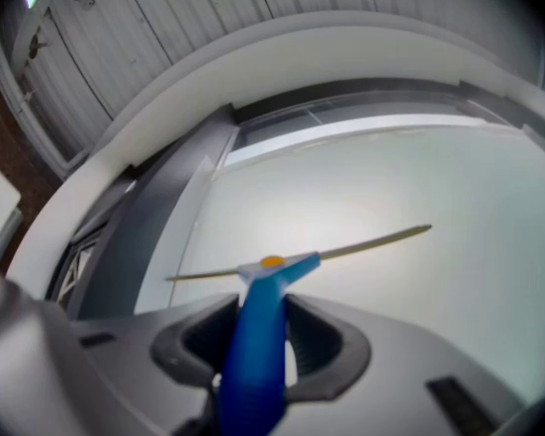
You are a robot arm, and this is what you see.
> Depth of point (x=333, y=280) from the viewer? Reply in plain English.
From the viewpoint of this photo, point (x=333, y=280) is 14.8 centimeters away.
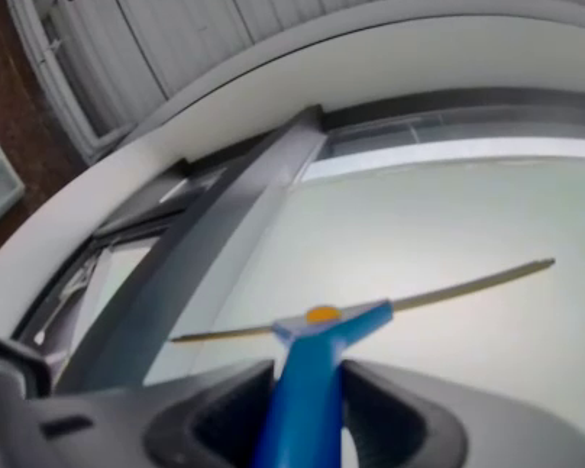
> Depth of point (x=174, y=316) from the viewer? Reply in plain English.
From the viewpoint of this photo, point (x=174, y=316) is 25.2 centimeters away.
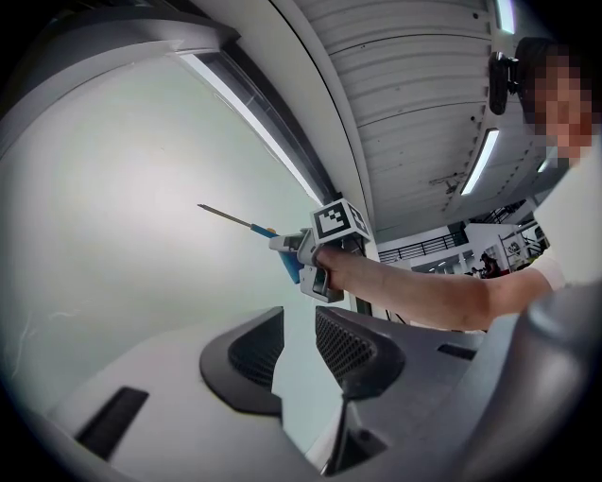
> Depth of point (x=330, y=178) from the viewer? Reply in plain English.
From the viewpoint of this photo, point (x=330, y=178) is 142.3 centimeters away.
